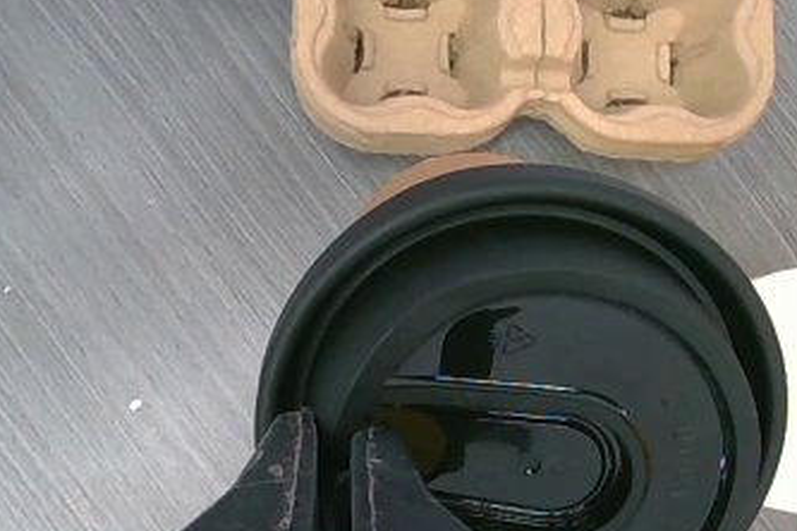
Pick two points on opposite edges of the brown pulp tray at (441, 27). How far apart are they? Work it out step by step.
Physical size ≈ 21.3 cm
Edge pixels: (292, 25), (771, 34)
Apparent size = √((771 - 292)² + (34 - 25)²) = 479 px
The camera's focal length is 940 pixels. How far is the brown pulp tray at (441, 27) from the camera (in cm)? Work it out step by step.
Depth = focal length · physical size / apparent size = 940 · 21.3 / 479 = 41.8 cm
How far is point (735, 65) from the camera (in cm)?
42.1
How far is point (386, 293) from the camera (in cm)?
14.4
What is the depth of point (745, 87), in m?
0.416
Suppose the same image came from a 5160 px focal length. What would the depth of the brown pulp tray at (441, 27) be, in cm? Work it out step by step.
Depth = focal length · physical size / apparent size = 5160 · 21.3 / 479 = 229.5 cm
